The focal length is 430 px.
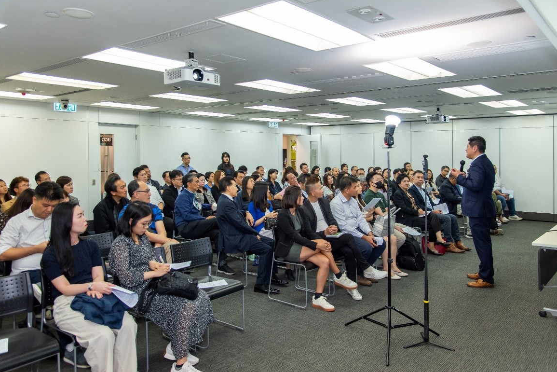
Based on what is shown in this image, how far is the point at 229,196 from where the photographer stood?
18.0 ft

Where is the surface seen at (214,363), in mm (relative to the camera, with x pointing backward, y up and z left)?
(-3463, -1444, 518)

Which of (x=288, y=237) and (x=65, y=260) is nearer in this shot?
(x=65, y=260)

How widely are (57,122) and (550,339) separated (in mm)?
10093

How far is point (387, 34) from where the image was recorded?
4324 millimetres

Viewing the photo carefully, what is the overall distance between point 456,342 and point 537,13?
2.78m

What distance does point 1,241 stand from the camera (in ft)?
11.8

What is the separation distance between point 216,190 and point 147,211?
17.7 ft

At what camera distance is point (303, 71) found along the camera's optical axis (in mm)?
6161

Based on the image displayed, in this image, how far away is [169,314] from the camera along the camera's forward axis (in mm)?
3280

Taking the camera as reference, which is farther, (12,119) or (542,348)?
(12,119)

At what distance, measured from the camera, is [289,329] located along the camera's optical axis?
4183 mm

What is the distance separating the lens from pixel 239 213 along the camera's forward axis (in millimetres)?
5414

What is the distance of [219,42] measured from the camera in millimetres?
4595

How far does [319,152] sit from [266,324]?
12638 mm

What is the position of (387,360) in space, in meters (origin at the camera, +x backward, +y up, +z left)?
(-3.44, -1.41, -0.88)

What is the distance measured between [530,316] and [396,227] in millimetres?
2321

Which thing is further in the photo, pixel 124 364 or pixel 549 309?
pixel 549 309

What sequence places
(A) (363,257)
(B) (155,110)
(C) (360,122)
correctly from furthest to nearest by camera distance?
(C) (360,122)
(B) (155,110)
(A) (363,257)

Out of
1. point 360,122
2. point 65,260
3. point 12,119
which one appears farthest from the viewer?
point 360,122

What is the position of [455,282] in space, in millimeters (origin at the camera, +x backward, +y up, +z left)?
(-5770, -1302, -2394)

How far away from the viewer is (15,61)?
17.8 ft

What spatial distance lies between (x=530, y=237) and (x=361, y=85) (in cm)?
530
